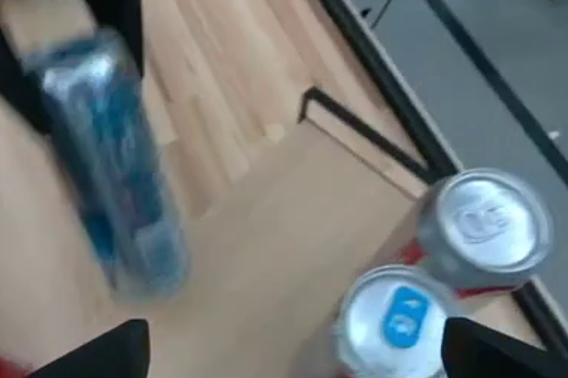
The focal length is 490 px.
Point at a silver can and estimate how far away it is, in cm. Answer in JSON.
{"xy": [480, 247], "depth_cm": 21.9}
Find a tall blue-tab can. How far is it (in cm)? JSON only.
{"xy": [82, 70], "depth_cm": 19.8}
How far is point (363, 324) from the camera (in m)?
0.189
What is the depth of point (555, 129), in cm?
170.3
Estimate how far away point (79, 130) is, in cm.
20.8
